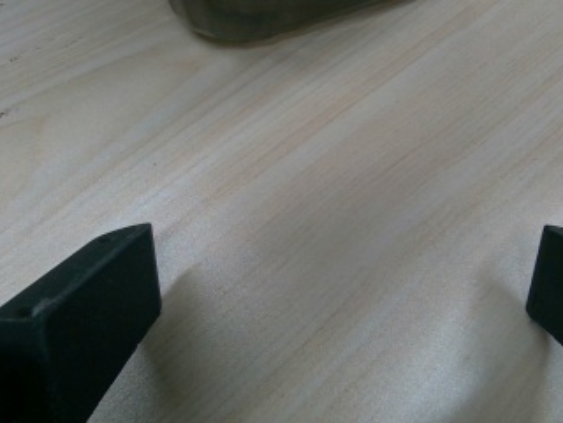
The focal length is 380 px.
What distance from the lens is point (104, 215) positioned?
11.6 cm

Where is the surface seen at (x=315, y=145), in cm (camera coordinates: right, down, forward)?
(1.1, -2.1, 12.3)

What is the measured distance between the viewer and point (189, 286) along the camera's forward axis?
10.5cm

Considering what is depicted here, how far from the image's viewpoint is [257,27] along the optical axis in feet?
0.466

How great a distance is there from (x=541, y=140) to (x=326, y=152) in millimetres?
71

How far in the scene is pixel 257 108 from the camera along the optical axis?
131 millimetres

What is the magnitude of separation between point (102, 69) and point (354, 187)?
101 millimetres

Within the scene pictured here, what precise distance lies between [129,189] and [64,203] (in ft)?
0.064

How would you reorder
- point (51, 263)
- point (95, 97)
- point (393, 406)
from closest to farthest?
1. point (393, 406)
2. point (51, 263)
3. point (95, 97)

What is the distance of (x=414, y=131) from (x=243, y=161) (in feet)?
0.185

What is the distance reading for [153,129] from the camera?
12.9 cm

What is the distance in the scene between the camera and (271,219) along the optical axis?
0.112m

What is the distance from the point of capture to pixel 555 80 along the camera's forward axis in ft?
0.423

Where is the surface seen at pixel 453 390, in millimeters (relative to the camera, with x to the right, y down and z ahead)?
(42, 43, 89)

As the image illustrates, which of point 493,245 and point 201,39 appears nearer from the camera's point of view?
point 493,245

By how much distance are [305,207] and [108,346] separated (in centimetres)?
6.3

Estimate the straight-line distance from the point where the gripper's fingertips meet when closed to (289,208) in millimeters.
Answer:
18

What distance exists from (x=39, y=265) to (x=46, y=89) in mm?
67

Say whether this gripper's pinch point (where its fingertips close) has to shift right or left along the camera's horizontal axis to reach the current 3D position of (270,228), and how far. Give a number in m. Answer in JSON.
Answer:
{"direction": "left", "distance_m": 0.021}

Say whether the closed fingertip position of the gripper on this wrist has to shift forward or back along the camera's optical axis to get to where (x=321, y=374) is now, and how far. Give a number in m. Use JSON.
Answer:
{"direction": "back", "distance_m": 0.019}

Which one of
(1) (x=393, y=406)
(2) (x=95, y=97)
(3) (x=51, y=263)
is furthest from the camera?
(2) (x=95, y=97)

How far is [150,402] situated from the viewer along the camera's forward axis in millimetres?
93

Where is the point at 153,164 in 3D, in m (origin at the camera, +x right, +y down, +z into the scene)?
(-0.040, -0.015, 0.123)

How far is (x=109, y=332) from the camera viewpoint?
0.070 metres

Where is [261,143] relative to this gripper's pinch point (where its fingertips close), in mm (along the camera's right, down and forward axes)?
(-24, -29, 12)

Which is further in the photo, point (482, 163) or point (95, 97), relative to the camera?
point (95, 97)

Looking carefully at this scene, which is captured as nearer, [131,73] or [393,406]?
[393,406]
